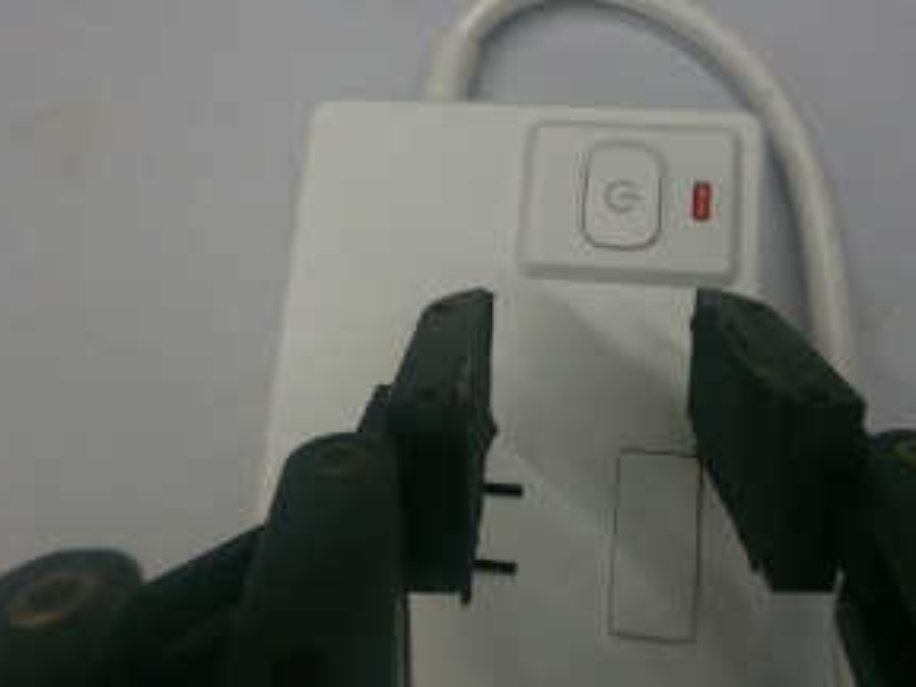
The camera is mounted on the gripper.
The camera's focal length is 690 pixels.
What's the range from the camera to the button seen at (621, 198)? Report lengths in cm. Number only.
12.1
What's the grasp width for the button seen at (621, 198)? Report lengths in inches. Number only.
0.5
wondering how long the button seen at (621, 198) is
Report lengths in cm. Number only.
1.9
